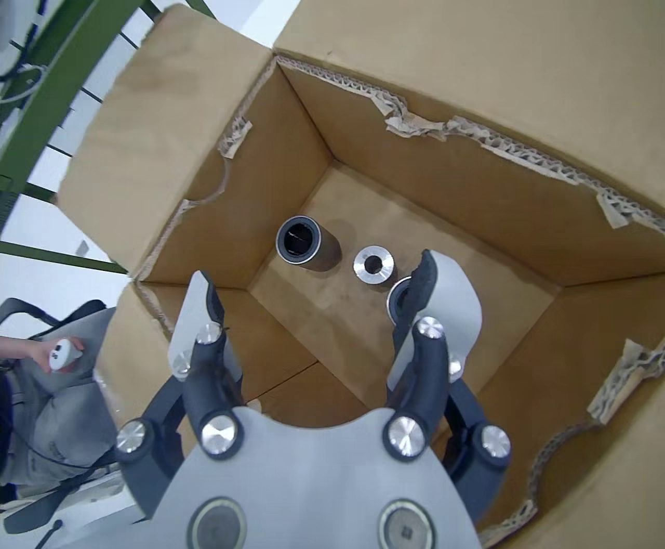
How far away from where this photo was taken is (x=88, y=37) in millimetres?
356

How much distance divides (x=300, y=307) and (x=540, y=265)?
9.98 inches

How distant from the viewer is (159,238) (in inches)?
8.11

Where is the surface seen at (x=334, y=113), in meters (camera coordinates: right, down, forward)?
(0.010, -0.130, 0.211)

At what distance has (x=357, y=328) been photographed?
0.934 ft

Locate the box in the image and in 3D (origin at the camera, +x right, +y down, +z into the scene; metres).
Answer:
(416,171), at (0.082, -0.079, 0.211)

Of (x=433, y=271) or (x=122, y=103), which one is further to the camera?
(x=122, y=103)

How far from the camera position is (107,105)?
0.699ft

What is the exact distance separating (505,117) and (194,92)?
0.223 metres

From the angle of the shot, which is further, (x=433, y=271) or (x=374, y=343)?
(x=374, y=343)

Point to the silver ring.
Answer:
[373,264]

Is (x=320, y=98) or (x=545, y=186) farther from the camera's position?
(x=320, y=98)

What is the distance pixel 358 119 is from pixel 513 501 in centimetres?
25.9

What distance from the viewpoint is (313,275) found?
314 millimetres

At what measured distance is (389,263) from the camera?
0.768 feet

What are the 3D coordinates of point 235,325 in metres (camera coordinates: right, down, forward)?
(-0.089, 0.064, 0.254)

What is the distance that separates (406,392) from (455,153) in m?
0.150

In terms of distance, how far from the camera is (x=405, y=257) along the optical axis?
0.905 ft

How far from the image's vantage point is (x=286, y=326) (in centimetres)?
31.8
